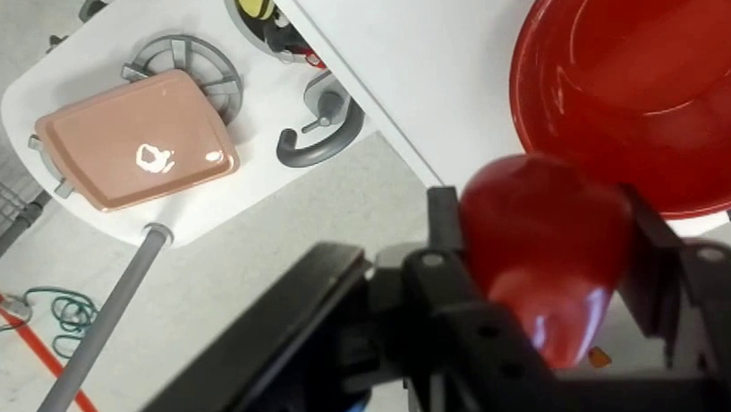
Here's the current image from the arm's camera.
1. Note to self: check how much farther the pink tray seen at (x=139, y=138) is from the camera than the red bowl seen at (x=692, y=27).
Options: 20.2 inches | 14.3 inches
20.2 inches
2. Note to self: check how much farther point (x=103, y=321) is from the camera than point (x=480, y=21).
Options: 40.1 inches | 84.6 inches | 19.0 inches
19.0 inches
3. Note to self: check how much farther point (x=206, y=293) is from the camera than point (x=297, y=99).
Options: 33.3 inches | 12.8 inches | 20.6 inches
33.3 inches
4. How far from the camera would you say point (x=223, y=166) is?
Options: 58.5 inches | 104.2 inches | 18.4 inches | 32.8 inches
32.8 inches
